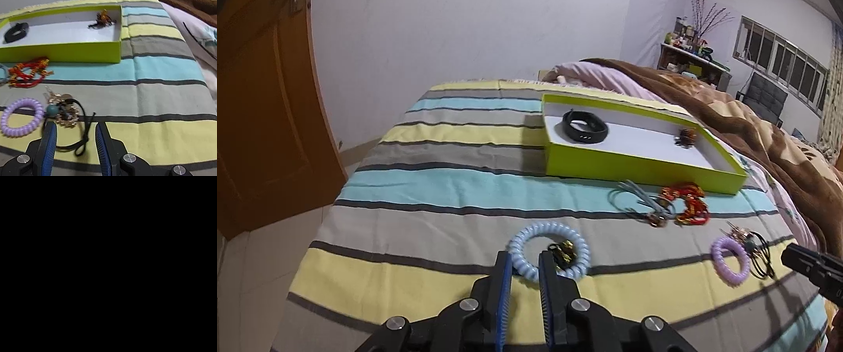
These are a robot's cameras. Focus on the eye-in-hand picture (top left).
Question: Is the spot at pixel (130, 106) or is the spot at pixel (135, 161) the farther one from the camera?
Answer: spot at pixel (130, 106)

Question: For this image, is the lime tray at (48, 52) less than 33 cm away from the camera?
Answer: Yes.

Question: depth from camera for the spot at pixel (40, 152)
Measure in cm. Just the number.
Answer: 8.0

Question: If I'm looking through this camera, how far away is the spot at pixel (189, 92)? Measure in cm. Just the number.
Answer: 18.3

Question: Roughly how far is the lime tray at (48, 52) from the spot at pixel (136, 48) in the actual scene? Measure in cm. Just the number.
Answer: 12.8

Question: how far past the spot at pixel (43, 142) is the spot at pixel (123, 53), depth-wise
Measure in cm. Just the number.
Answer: 15.5

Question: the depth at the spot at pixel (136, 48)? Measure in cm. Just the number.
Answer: 24.6

